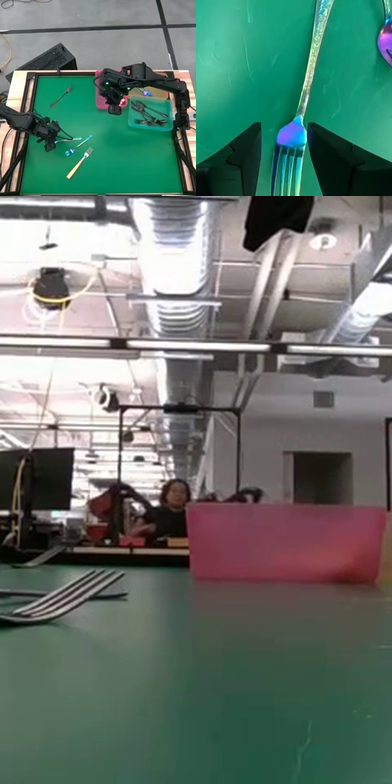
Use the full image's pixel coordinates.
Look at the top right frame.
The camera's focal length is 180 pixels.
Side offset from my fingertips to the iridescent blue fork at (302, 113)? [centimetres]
right 1.8
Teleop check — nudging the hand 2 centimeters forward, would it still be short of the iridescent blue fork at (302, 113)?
yes
